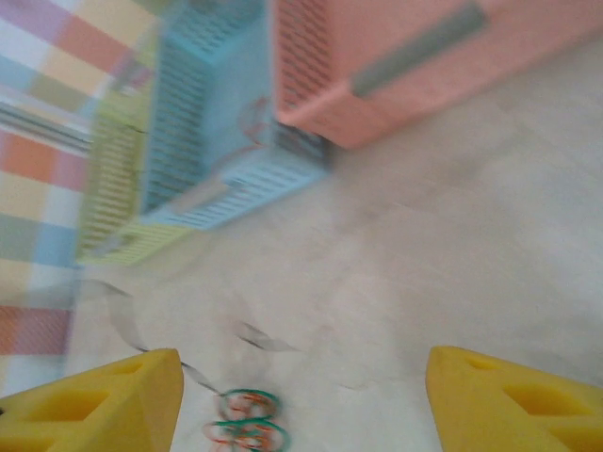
### Estimate the real-world distance between pixel (34, 113) and pixel (542, 347).
A: 0.939 m
B: 1.976 m
A

### How far back is pixel (34, 113) relative to pixel (185, 243), as seen by the camera?
A: 0.045 m
B: 0.083 m
C: 0.280 m
D: 0.153 m
C

### Please tell me the depth of pixel (594, 185) as seen from the camera.
A: 0.302 m
B: 0.204 m
C: 0.093 m
D: 0.138 m
B

### Who's farther from the camera here, pixel (389, 65) or pixel (200, 410)?
A: pixel (200, 410)
B: pixel (389, 65)
A

